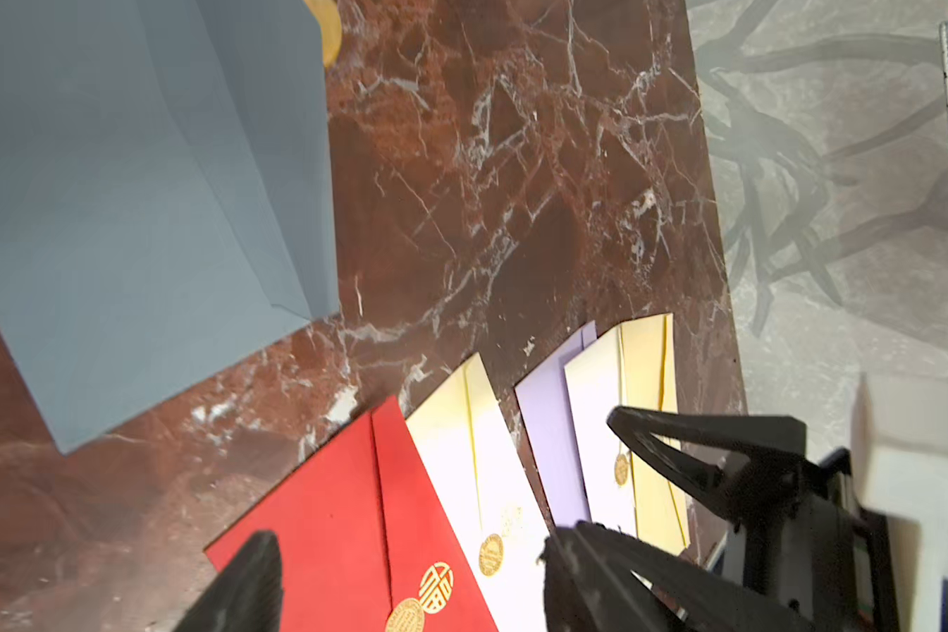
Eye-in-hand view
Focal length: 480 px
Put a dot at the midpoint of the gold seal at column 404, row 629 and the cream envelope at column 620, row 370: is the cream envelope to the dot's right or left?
right

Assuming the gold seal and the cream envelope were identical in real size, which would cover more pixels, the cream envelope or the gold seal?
the gold seal

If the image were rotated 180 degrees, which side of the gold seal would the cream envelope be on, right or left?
left

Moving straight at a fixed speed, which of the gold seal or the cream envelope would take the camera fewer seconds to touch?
the gold seal

